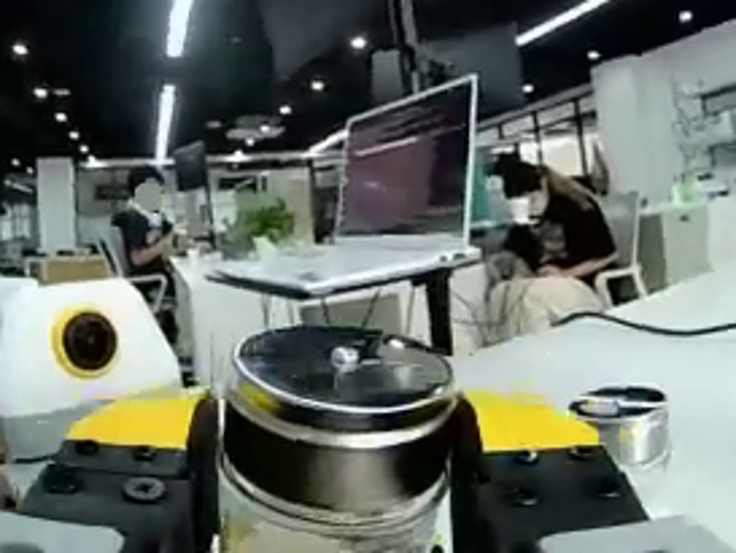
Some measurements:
The spot at 335,271 appears at a camera distance of seventy-two centimetres.
The spot at 41,300 and the spot at 84,192 are six hundred fifty-five centimetres apart.
The scene depth at the spot at 640,330 is sixty-five centimetres.
Of the spot at 128,389 and the spot at 84,192, the one nearer the lens is the spot at 128,389.
From the look of it, the spot at 71,238 is five hundred seventy-five centimetres from the camera.
Along the camera's viewing axis, the spot at 71,400 is eighteen centimetres out.
The camera's distance to the spot at 41,300 comes out to eighteen centimetres.
